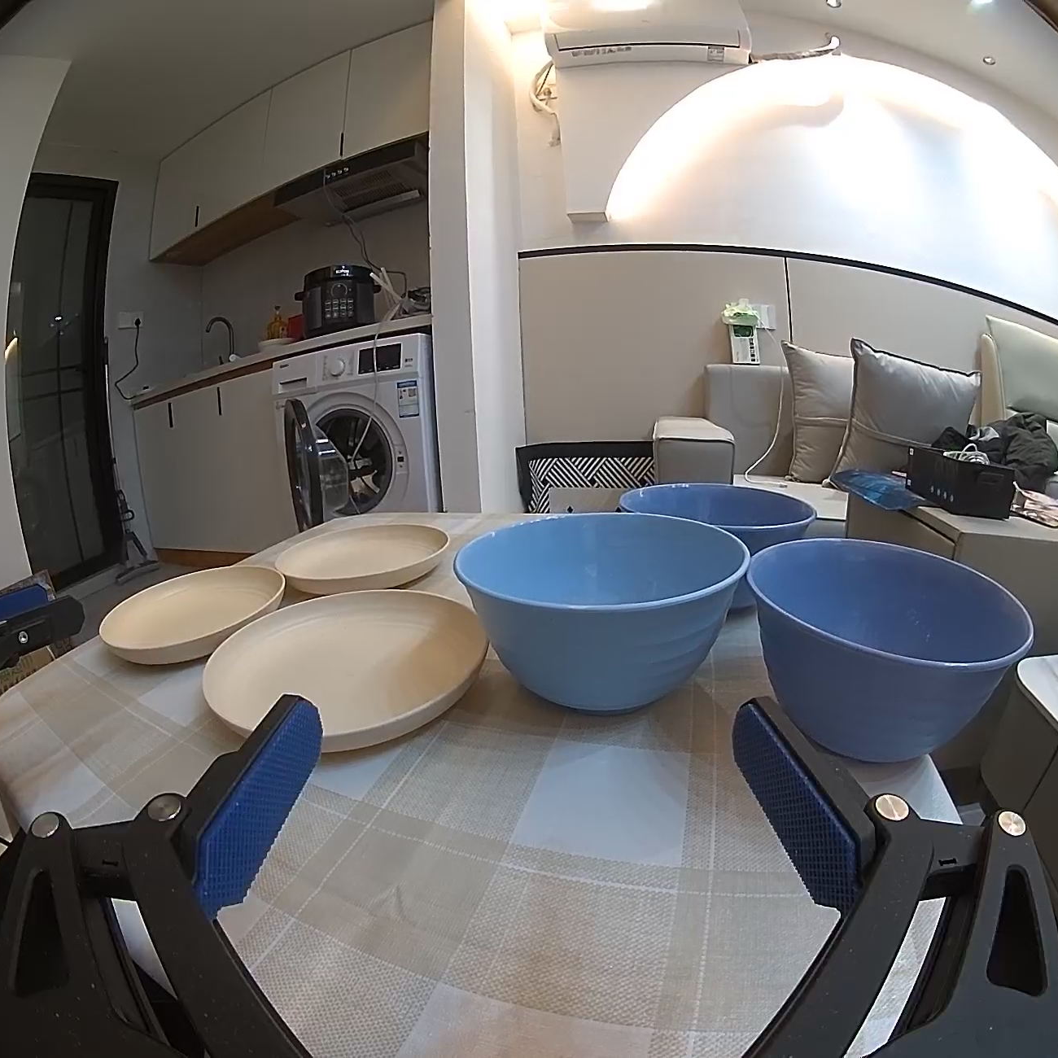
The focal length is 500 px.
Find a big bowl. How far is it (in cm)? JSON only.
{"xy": [714, 501], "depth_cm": 45.5}
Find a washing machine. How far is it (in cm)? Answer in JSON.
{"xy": [365, 395], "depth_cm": 142.5}
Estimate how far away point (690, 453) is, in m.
1.046
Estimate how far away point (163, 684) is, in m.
0.292
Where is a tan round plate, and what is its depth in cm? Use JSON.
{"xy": [383, 662], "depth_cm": 32.2}
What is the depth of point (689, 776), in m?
0.213
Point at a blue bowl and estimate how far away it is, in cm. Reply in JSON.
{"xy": [601, 611], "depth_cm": 20.1}
